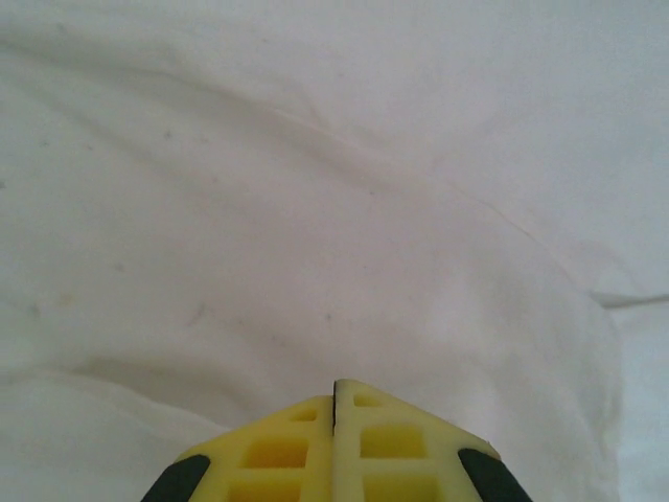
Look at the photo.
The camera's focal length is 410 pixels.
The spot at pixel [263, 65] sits 120mm from the camera.
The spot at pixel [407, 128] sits 131mm from the camera.
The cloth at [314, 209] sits 130mm from the camera.
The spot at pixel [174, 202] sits 121mm from the camera.
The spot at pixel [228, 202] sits 124mm from the camera.
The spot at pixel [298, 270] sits 132mm from the camera.
